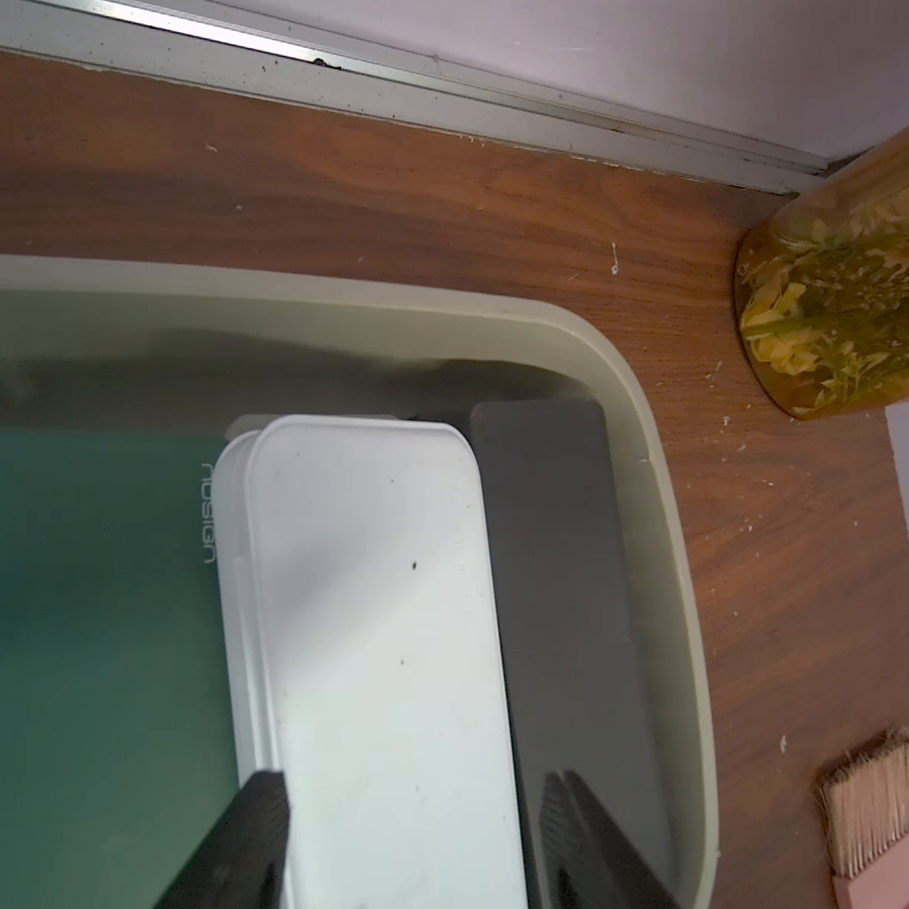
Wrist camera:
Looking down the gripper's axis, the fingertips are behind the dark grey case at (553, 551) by 10.1 centimeters.
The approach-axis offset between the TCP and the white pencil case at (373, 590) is 6.3 centimeters.
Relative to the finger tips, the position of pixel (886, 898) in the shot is lower.
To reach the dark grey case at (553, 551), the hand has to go right.
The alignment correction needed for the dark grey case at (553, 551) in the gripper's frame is 5.3 centimeters right and 2.3 centimeters down.
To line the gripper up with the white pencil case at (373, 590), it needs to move 1.3 centimeters left.
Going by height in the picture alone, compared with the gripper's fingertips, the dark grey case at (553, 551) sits higher.
